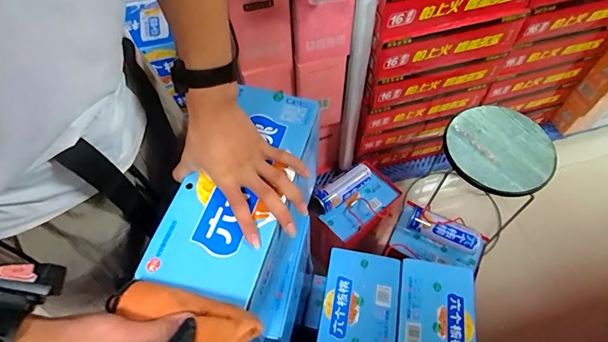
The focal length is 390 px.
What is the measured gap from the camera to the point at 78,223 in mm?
475

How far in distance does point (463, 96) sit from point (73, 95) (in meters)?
1.151

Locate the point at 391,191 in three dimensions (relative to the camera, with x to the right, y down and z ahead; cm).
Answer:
(24.4, 5.6, 108.7)

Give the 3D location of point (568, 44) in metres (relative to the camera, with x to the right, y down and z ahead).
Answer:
(0.792, -0.380, 1.161)

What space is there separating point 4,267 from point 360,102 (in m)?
0.933

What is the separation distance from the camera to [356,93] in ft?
3.613

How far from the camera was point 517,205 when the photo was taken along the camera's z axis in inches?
53.97

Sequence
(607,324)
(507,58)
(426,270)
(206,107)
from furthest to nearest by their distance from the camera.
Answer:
(607,324) → (507,58) → (426,270) → (206,107)

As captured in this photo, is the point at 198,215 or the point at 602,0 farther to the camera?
the point at 602,0

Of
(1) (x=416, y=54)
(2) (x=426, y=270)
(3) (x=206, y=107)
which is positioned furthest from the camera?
(1) (x=416, y=54)

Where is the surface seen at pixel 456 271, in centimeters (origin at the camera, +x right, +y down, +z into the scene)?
(30.3, 19.9, 77.2)

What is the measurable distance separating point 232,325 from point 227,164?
190 mm

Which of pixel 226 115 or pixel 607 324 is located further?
pixel 607 324

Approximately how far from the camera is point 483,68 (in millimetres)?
1120

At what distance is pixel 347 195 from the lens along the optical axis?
41.48 inches

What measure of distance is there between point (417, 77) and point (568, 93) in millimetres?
787

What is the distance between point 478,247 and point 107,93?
90.3 centimetres

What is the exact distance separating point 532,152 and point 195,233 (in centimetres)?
95.0

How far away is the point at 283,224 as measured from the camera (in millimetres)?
472

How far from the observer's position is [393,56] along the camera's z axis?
95.9 centimetres

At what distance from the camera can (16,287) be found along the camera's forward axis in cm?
35.8

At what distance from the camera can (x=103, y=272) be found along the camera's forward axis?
55.0 centimetres

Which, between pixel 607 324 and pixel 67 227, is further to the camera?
pixel 607 324
